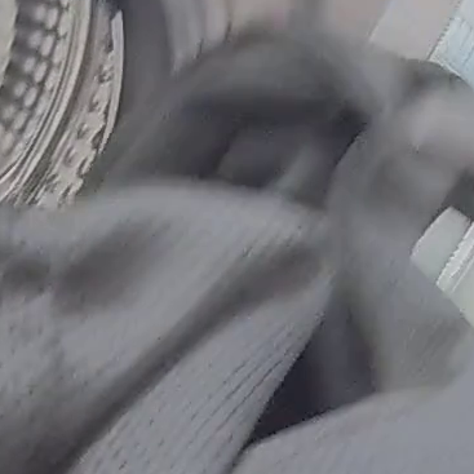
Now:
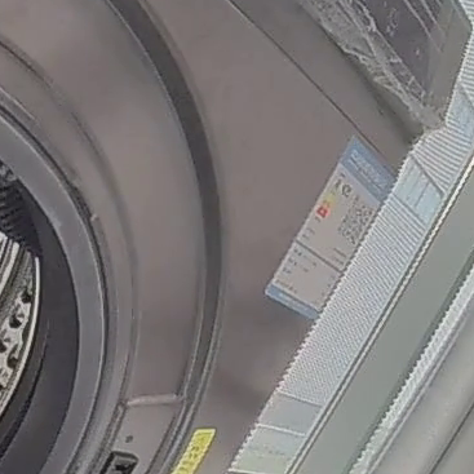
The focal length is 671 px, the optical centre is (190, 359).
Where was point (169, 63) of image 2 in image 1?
out of view
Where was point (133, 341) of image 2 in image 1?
hidden
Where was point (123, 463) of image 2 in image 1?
hidden
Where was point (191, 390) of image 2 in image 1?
hidden
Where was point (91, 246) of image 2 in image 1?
out of view
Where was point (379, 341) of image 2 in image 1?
hidden
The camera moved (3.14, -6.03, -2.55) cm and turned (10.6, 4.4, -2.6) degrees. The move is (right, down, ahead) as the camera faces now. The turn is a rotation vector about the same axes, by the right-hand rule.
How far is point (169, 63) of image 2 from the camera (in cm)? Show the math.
Same point in image 1: out of view, so can't triangulate
Estimated depth: about 29.1 cm
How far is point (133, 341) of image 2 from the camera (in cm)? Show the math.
Same point in image 1: hidden, so can't triangulate
Estimated depth: about 37.2 cm
